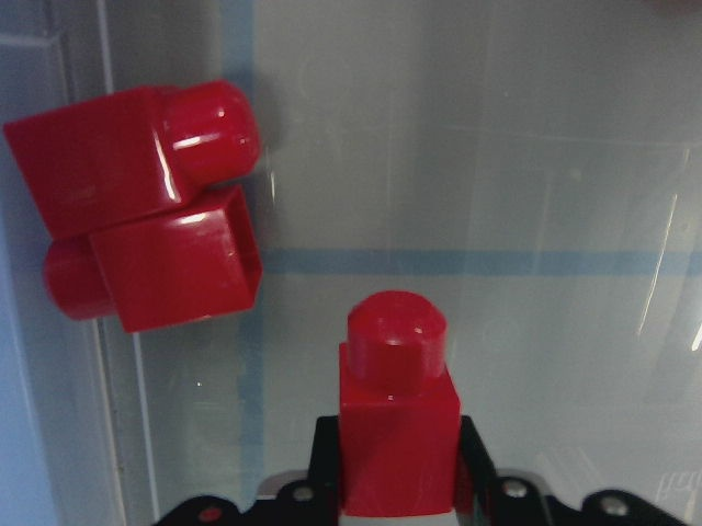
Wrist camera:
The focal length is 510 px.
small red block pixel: (396, 429)
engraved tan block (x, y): Not in this picture.
